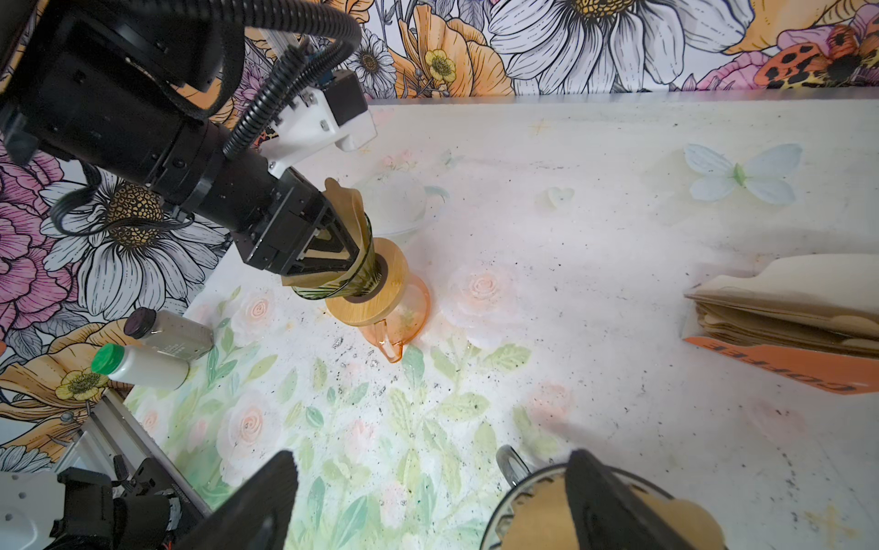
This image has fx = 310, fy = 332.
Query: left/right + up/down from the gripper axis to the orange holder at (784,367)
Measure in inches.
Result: Go 11.3in to the right and 3.0in down.
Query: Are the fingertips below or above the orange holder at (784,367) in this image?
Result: In the image, the fingertips are below the orange holder at (784,367).
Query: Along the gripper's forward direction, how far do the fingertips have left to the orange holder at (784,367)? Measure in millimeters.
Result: 131mm from the fingertips.
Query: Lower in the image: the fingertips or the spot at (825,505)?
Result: In the image, the spot at (825,505) appears lower than the fingertips.
